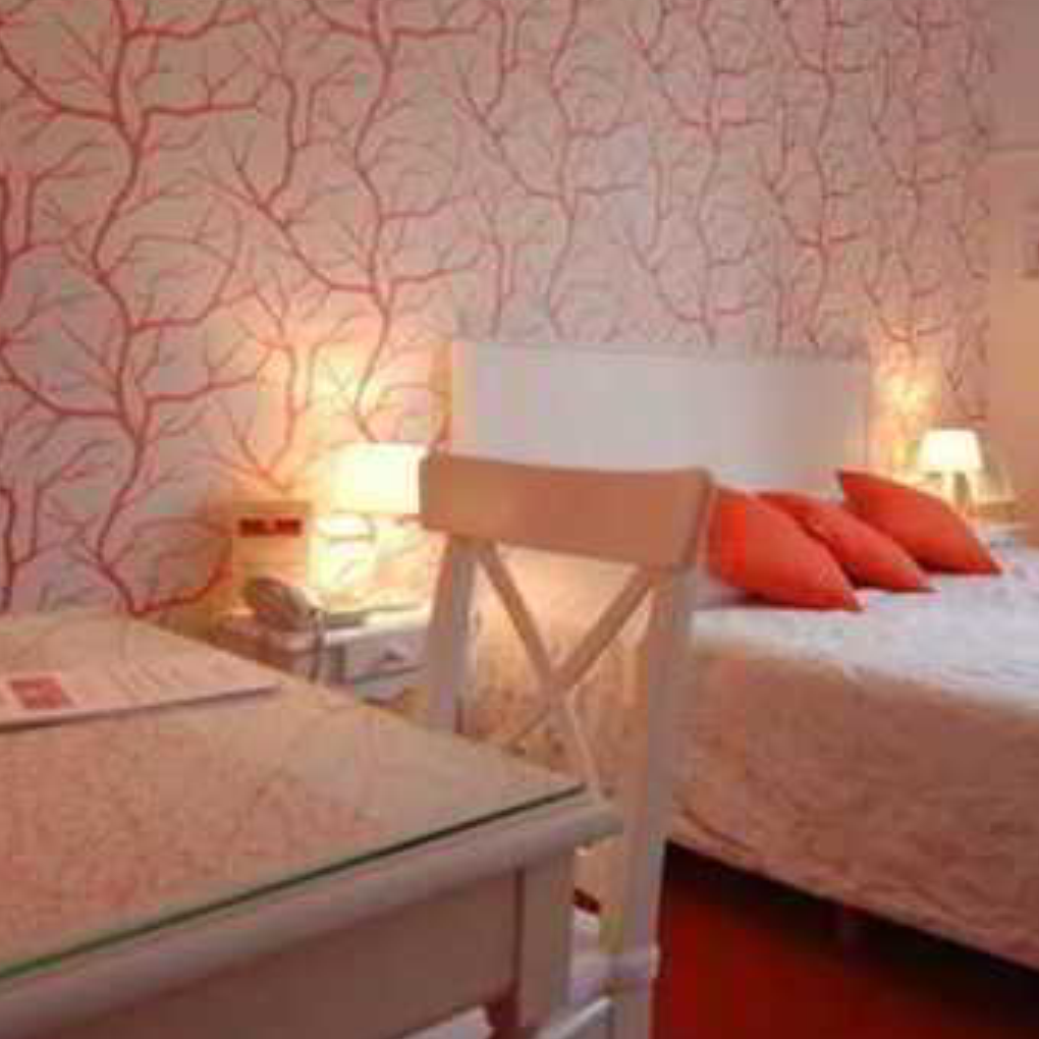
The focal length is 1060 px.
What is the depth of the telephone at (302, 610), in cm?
194.2
